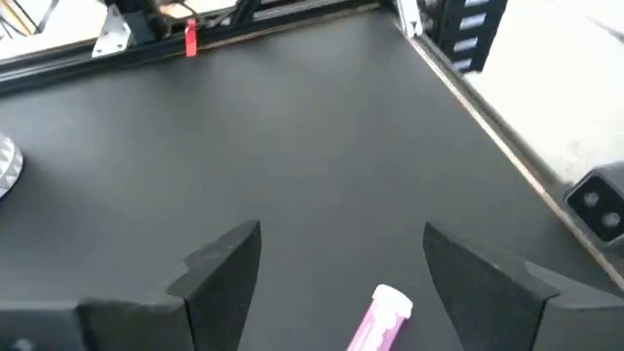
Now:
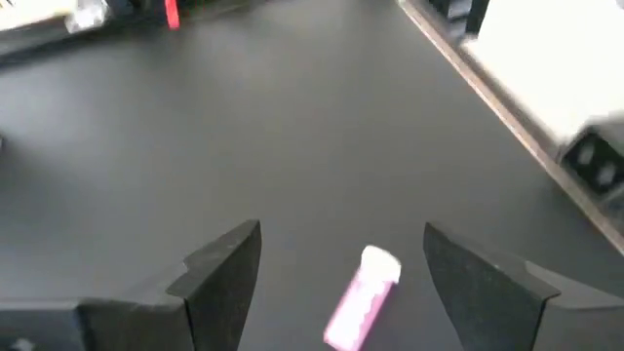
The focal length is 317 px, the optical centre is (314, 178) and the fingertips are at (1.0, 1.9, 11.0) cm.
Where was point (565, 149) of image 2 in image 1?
[570, 190]
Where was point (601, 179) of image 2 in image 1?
[606, 225]
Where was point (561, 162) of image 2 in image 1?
[566, 202]
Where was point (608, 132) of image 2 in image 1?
[612, 178]
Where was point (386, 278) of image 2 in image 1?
[398, 312]
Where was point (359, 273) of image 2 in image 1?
[372, 309]
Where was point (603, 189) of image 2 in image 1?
[607, 236]
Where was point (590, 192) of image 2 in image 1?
[594, 236]
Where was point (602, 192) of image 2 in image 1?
[606, 238]
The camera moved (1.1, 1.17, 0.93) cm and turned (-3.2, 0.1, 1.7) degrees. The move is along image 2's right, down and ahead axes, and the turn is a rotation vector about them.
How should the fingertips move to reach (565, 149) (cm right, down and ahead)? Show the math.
Match in image 1: (570, 190)
Lens distortion: small
Without the rotation = (570, 190) rotated by (3.2, -0.1, -1.7) degrees = (569, 165)
Disparity in y = 165 - 149 = 16 px
Pixels from centre = 165 - 178 = -13 px
Depth = (focal length × move down - pixels from centre × move ahead) / disparity = (317 × 1.17 - (-13) × 0.93) / 16 = (370.89 - (-12.09)) / 16 = 382.98 / 16 = 23.9 cm
Right of the camera ≈ 19.1 cm
Down from the camera ≈ -2.2 cm
Offset = (right, down, depth) - fingertips = (19.1, -2.2, 23.9) - (1.0, 1.9, 11.0) = (18.1, -4.1, 12.9) cm
Is that point where the fingertips would close? no
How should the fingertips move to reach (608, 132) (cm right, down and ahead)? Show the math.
Match in image 1: (612, 178)
Lens distortion: small, but the parallax is too slight for a reliable depth
Depth ≈ 20.3 cm
Right of the camera ≈ 19.1 cm
Down from the camera ≈ -3.0 cm
Offset = (right, down, depth) - fingertips = (19.1, -3.0, 20.3) - (1.0, 1.9, 11.0) = (18.1, -4.9, 9.3) cm
Is that point where the fingertips would close? no
